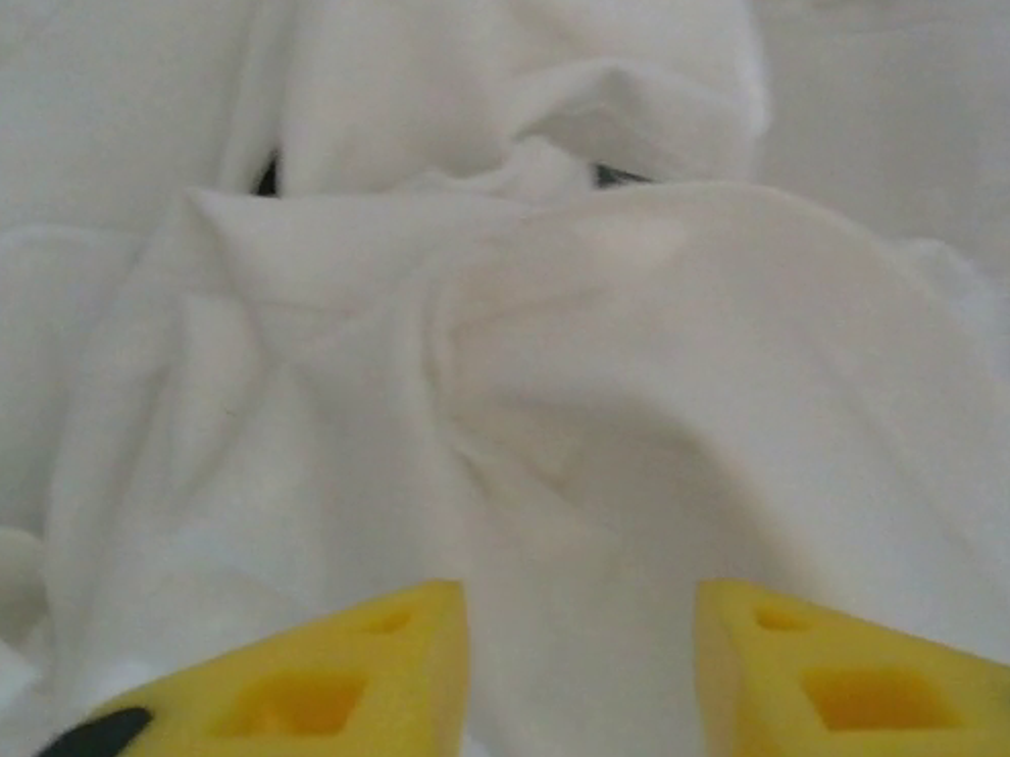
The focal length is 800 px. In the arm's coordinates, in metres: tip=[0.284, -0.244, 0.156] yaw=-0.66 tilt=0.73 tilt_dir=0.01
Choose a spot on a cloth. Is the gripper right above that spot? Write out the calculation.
Cloth: at (233, 417)
Spot straight below the gripper: (409, 525)
Gap right in the image ≈ -0.019 m
Gap up in the image ≈ 0.015 m
Image right, in the arm's axes = (cos(yaw), sin(yaw)) = (cos(-0.66), sin(-0.66)) = (0.790, -0.613)
Image up, in the arm's axes = (-sin(yaw), cos(yaw)) = (0.613, 0.790)
Move = gap right * image right + gap up * image up = -0.019 * (0.790, -0.613) + 0.015 * (0.613, 0.790) = (-0.006, 0.023) m
New position = tip + move = (0.284, -0.244) + (-0.006, 0.023) = (0.278, -0.221) m
Length of the move = sqrt((-0.006)^2 + 0.023^2) = 0.024 m
Lined up (within 0.02 m)? 0.024 >= 0.02, so no
